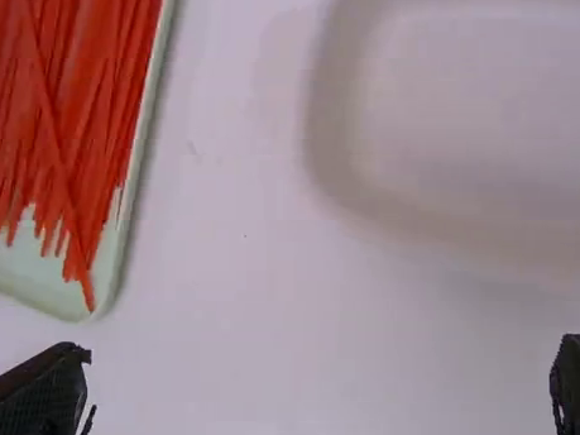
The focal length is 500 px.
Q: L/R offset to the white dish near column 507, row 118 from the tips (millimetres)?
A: 91 millimetres to the right
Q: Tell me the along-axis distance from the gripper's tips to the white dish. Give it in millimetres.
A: approx. 162 millimetres
